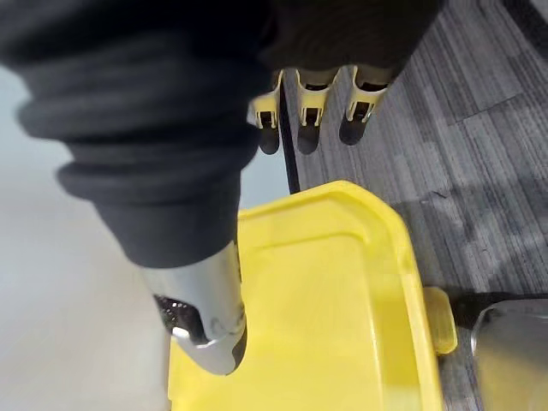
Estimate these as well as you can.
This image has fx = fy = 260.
Can you estimate how far the surface at (93, 378) is from the surface at (175, 359)?
A: 9.2cm B: 3.1cm C: 5.4cm
A: 9.2cm

In this image, is the surface at (175, 359) over 78cm away from the camera?
A: Yes B: No
B: No

What depth does the camera see the surface at (144, 368) at?
A: 34.6cm B: 62.6cm
A: 34.6cm

Out of the surface at (16, 353) and the surface at (517, 122), which one is the farther away?
A: the surface at (16, 353) B: the surface at (517, 122)
B: the surface at (517, 122)

Q: distance between the surface at (517, 122) and the surface at (144, 368)?
A: 79.0cm B: 39.0cm
A: 79.0cm

